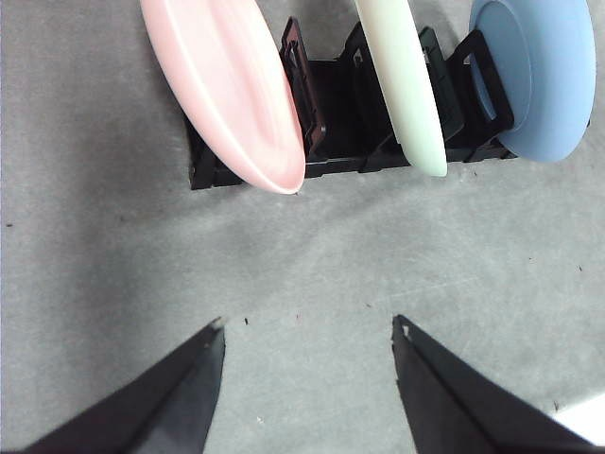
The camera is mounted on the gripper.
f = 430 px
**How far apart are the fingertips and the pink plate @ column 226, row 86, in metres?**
Approx. 0.235 m.

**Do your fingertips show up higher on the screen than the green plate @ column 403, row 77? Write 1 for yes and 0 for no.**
0.

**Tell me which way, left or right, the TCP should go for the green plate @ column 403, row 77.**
Right.

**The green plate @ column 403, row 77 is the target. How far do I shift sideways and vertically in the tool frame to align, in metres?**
0.059 m to the right, then 0.065 m up.

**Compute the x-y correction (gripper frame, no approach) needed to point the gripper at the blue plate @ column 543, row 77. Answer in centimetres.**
19.0 cm to the right, then 6.3 cm up.

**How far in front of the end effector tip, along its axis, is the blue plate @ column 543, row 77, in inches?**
Approx. 10.6 in.

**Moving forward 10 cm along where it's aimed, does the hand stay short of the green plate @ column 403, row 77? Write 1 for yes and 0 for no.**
1

